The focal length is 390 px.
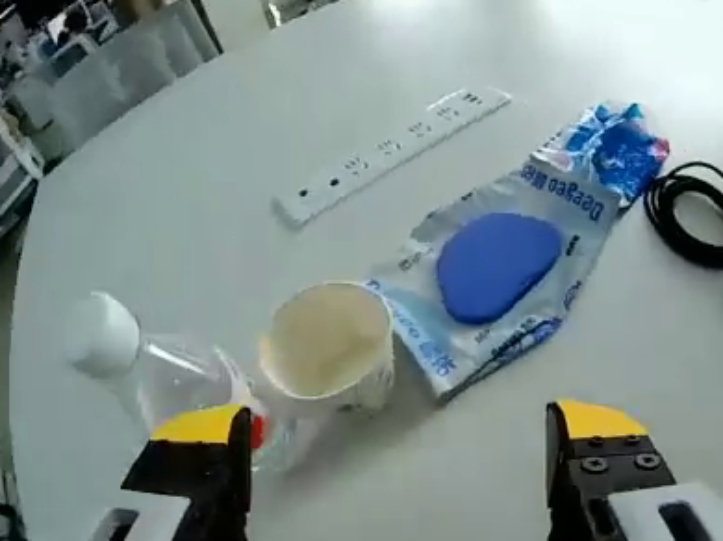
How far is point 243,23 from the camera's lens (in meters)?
2.424

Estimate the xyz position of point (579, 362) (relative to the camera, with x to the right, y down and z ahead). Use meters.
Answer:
(0.147, 0.066, 0.234)

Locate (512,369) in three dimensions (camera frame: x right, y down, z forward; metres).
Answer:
(0.100, 0.069, 0.245)

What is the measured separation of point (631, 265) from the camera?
25.9cm

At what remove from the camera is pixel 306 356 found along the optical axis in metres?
0.240

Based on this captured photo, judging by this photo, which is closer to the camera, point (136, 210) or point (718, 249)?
point (718, 249)

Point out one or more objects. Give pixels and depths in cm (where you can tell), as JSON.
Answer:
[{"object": "blue printed packet", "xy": [607, 152], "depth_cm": 30.9}, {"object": "coiled black cable", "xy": [701, 213]}, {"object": "white cap", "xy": [102, 334], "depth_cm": 11.5}, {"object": "round white table", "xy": [536, 36], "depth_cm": 49.5}, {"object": "white power strip", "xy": [392, 152], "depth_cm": 39.6}, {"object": "paper cup", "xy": [329, 347], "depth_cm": 24.5}]

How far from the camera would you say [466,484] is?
0.211m

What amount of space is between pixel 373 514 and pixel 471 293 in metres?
0.166

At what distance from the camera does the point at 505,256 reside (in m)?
0.281

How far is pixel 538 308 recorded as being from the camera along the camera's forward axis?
0.260 metres

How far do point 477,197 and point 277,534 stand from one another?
305 mm

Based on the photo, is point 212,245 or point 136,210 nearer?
point 212,245

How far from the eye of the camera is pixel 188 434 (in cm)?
9.5

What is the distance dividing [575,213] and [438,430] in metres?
0.201

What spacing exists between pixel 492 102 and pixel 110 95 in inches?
33.18

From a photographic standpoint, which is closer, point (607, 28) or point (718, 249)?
point (718, 249)

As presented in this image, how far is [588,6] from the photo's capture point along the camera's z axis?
21.56 inches
